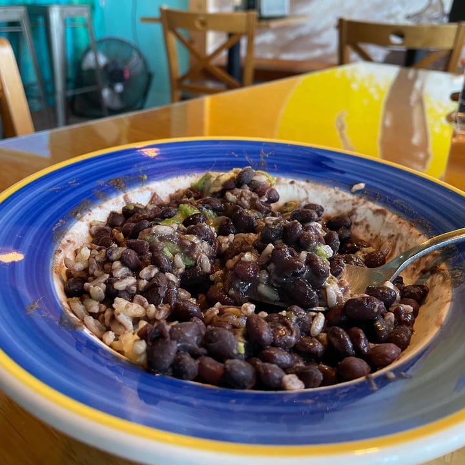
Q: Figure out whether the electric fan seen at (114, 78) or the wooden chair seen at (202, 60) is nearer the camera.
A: The wooden chair.
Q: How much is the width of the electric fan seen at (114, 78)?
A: ~50.4 cm.
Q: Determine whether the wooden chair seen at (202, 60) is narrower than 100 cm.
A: Yes.
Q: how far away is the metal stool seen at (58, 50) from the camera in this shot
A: ~398.3 cm.
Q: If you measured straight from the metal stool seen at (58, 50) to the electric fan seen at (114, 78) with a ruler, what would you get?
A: ~47.8 cm.
